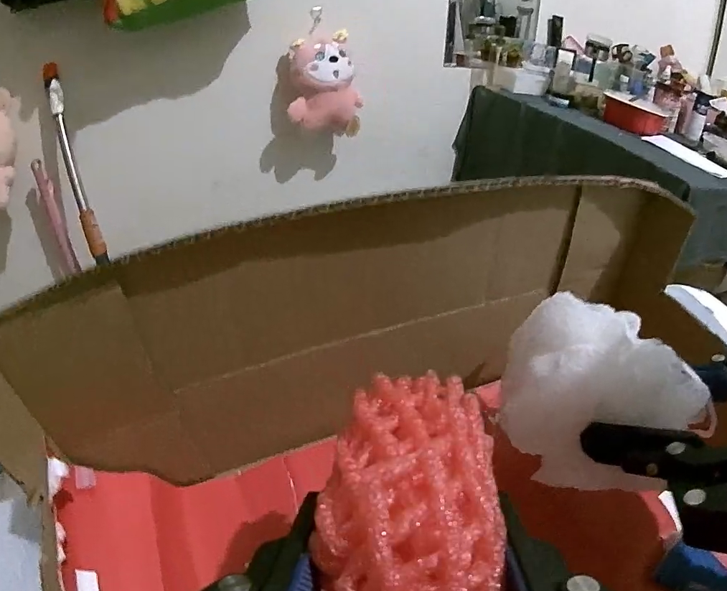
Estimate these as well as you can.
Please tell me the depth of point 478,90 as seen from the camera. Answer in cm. 107.3 cm
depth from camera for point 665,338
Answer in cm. 23.5 cm
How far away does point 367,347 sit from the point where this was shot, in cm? 21.3 cm
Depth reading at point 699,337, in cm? 20.8 cm
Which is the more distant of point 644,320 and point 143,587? Point 644,320
